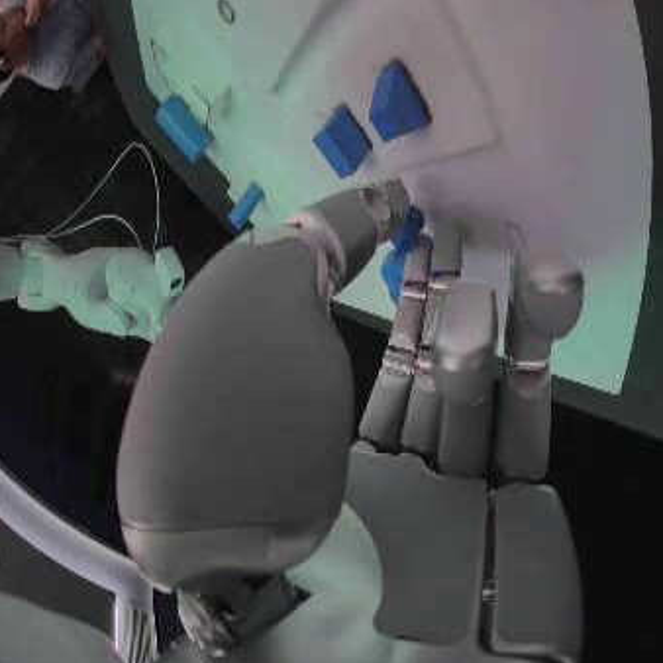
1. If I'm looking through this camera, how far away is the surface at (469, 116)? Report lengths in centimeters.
The surface at (469, 116) sits about 7.2 centimeters away.
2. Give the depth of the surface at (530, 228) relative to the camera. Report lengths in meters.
Looks like 0.095 meters.
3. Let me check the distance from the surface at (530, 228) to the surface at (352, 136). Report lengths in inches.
Roughly 3.5 inches.
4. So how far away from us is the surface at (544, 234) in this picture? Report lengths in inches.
It's roughly 3.6 inches from the lens.
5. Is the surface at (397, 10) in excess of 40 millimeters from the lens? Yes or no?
yes
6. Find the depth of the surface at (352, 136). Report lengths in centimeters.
10.7 centimeters, roughly.
